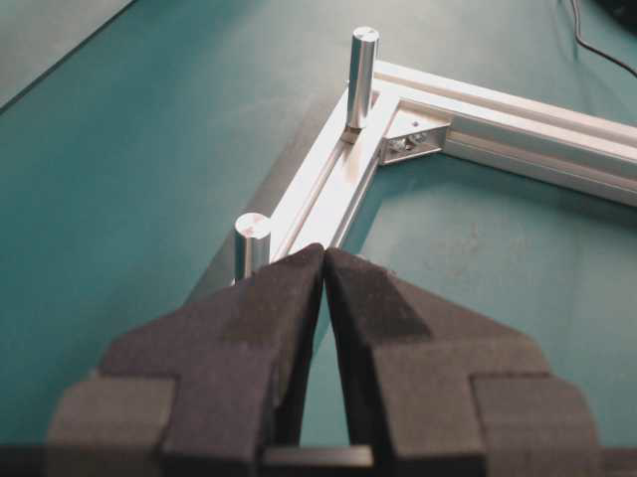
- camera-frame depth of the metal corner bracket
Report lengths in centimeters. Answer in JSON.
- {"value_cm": 37.0}
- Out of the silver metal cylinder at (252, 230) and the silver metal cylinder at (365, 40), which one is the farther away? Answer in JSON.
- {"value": "silver metal cylinder at (365, 40)"}
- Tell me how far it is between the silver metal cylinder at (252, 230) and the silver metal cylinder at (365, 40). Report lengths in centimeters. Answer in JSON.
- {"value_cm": 14.5}
